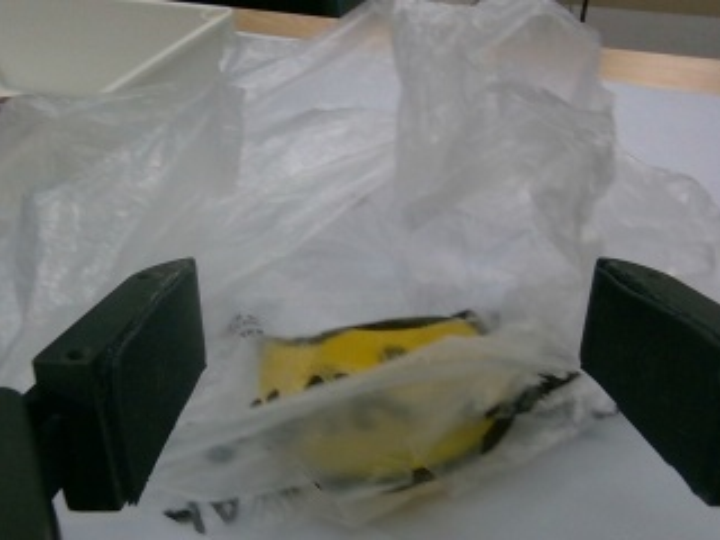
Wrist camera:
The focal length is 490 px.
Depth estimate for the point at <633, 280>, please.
9 cm.

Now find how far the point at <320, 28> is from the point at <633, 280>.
51 cm.

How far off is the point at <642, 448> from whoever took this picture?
18 cm.

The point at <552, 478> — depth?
17 cm.

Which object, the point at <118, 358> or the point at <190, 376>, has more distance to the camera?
The point at <190, 376>.

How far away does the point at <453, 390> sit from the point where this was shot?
16 cm.

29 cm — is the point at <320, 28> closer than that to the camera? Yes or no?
No.

